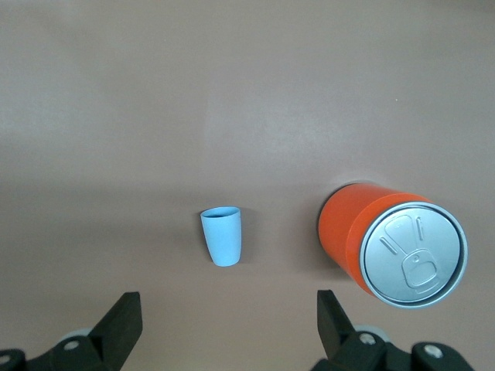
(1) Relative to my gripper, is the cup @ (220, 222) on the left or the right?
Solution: Left!
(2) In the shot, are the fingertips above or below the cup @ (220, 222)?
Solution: In the shot, the fingertips are below the cup @ (220, 222).
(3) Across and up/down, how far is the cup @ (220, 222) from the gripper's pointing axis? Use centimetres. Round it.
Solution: Go 4 cm left and 5 cm down.
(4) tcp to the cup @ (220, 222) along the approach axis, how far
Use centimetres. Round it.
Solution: Roughly 40 cm ahead of the tips.
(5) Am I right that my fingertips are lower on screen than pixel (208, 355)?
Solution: No.
